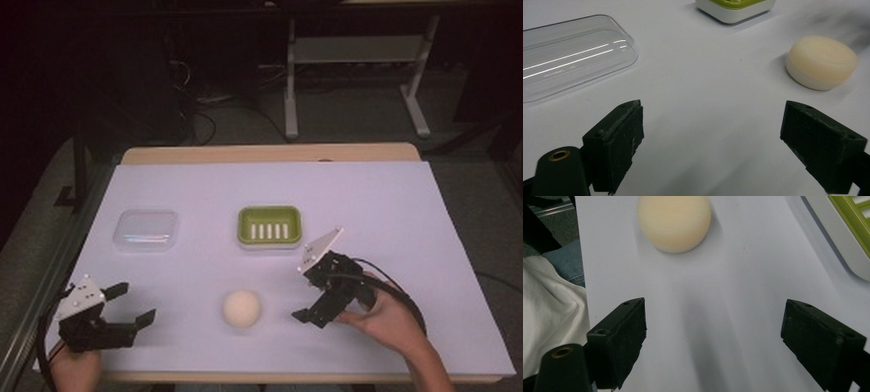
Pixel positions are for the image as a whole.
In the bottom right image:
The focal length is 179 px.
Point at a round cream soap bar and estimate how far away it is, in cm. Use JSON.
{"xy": [673, 221], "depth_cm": 14.3}
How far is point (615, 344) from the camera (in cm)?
6.4
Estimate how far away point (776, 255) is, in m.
0.17
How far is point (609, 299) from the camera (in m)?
0.17
